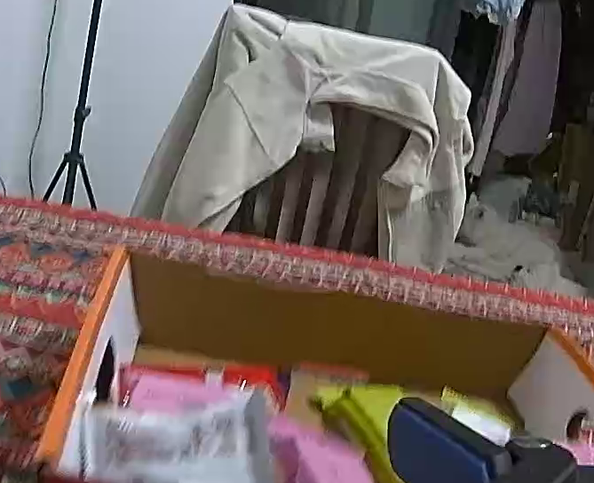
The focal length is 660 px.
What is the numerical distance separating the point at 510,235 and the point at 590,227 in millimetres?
672

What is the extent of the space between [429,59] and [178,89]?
872 millimetres

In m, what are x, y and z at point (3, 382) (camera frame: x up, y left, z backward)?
(-0.085, 0.171, -0.360)

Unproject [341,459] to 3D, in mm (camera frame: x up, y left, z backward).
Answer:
(-109, -25, -322)

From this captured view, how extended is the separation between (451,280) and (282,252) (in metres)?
0.20

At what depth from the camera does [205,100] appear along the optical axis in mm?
1183

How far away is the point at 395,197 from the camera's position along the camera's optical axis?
124.2cm

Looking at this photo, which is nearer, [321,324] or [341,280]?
[321,324]

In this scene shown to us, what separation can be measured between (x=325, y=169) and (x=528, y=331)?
810 mm

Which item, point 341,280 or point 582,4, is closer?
point 341,280

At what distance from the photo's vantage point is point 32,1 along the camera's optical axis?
1489 millimetres

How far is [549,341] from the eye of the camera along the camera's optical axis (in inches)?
18.73

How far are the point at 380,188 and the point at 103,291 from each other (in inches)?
37.06

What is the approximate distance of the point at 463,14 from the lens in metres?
3.06

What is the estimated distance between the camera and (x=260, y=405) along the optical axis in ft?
0.90

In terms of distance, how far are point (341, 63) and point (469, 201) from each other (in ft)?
9.01

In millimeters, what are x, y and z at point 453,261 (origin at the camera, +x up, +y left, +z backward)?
(-92, -737, -3064)

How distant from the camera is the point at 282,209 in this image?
1.27m

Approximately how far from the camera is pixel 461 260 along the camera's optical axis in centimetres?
308.7

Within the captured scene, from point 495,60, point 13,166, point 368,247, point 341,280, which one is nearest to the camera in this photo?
point 341,280

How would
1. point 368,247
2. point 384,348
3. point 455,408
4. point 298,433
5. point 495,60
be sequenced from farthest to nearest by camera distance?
point 495,60 > point 368,247 > point 384,348 > point 455,408 > point 298,433

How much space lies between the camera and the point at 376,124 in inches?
48.47
